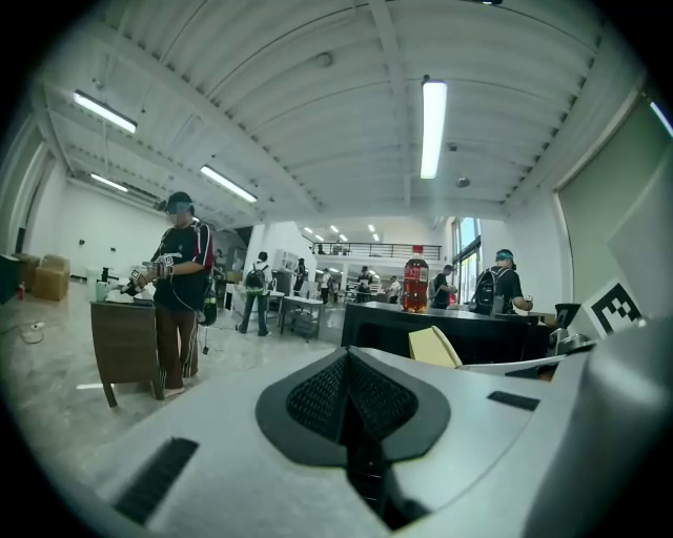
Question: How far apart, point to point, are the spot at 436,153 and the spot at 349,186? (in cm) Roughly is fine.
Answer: 167

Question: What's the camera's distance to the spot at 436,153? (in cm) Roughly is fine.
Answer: 133

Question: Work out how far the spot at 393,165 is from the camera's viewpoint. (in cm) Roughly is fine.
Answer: 205

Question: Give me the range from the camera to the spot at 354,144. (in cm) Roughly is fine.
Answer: 177

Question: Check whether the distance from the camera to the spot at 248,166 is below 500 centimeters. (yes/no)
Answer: yes

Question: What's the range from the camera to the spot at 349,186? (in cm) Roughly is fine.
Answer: 273

